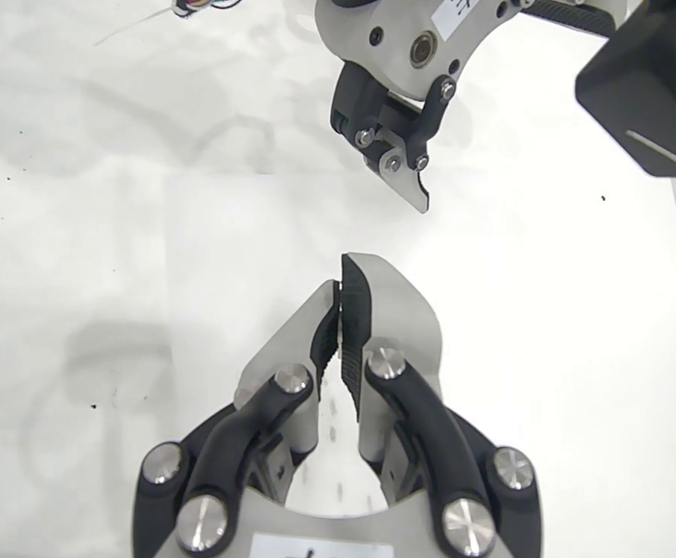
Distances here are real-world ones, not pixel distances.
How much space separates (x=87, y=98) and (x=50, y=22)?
0.174 ft

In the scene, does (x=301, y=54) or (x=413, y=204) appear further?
(x=301, y=54)

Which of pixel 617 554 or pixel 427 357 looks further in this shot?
pixel 617 554

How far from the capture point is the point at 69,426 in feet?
0.520

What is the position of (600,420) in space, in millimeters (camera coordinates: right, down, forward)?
(185, 98, 250)

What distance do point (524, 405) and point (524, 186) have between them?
14.9cm

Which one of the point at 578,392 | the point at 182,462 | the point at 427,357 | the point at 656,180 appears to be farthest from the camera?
the point at 656,180

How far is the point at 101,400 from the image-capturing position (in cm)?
16.4

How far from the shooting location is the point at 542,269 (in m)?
0.251

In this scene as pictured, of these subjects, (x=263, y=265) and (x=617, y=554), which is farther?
(x=617, y=554)

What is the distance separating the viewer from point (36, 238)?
166 mm

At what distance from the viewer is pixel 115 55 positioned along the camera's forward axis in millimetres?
187

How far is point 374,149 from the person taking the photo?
15.6 centimetres

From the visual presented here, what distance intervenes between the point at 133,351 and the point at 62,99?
13.9 centimetres

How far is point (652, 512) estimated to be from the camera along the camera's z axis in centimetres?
25.5

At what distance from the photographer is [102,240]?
0.174 meters

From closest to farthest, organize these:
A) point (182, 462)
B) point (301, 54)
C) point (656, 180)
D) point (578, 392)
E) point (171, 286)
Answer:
point (182, 462) → point (171, 286) → point (301, 54) → point (578, 392) → point (656, 180)

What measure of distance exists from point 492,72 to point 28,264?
1.045 feet

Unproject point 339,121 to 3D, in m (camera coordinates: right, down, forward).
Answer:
(0.002, -0.067, 0.150)

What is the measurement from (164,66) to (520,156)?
0.241m

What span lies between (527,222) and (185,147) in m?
0.227

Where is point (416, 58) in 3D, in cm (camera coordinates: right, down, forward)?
(2.9, -8.0, 12.7)

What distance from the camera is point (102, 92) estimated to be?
0.601ft
